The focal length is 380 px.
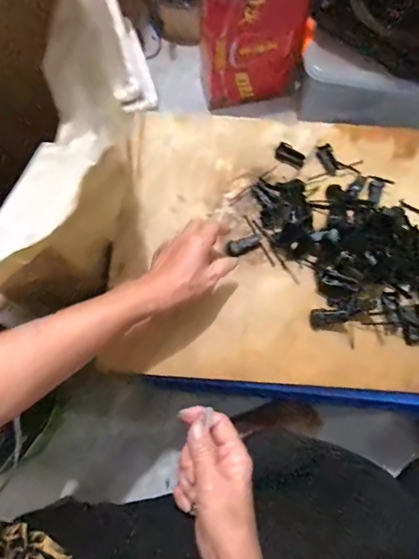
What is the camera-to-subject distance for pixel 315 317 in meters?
0.497

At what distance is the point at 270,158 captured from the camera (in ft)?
1.883

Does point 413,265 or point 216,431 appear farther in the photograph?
point 413,265

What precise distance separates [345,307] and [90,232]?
0.339 meters

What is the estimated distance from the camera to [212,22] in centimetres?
78.1

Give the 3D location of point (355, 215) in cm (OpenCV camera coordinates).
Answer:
(20.5, -8.9, 53.6)

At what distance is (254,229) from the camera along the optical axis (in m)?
0.539

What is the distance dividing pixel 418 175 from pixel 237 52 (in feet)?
1.639

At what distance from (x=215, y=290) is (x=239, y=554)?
295 mm

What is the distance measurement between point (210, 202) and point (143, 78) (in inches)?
17.17

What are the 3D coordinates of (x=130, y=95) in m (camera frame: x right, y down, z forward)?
(-0.164, -0.383, 0.799)

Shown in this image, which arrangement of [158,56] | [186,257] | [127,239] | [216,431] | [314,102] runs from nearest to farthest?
[216,431] → [186,257] → [127,239] → [314,102] → [158,56]

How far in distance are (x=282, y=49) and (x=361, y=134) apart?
411mm

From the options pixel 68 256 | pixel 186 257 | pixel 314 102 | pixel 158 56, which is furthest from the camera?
pixel 158 56

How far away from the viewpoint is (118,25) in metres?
0.764

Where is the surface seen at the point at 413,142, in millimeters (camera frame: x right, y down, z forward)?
(319, -215, 600)

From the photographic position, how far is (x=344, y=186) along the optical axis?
553 mm

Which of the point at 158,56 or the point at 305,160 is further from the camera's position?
the point at 158,56

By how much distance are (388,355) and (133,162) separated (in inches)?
17.51

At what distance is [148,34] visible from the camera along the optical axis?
1056 millimetres

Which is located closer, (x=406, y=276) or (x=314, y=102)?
(x=406, y=276)

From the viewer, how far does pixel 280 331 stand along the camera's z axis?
1.660ft

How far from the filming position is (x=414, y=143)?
59.7cm
